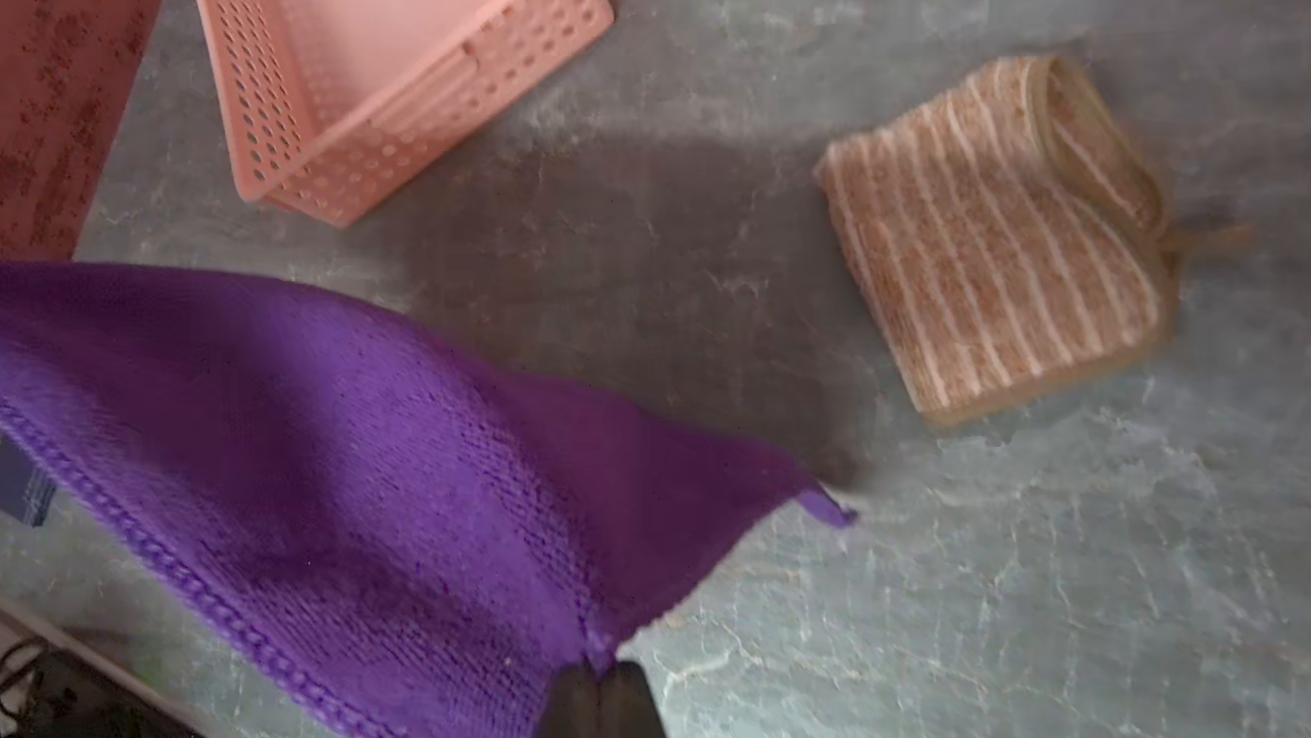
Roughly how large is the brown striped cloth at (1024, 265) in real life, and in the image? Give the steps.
Physical size ≈ 13.7 cm
Opposite edges: (944, 95), (1078, 380)
Size in pixels = √((1078 - 944)² + (380 - 95)²) = 315 px
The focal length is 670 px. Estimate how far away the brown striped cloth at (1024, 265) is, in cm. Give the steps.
Depth = focal length · physical size / size in pixels = 670 · 13.7 / 315 = 29.1 cm
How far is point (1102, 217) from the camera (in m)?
0.29
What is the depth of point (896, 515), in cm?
31.6
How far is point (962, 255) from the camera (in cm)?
31.4
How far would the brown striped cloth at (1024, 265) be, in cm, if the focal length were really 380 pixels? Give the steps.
Depth = focal length · physical size / size in pixels = 380 · 13.7 / 315 = 16.5 cm
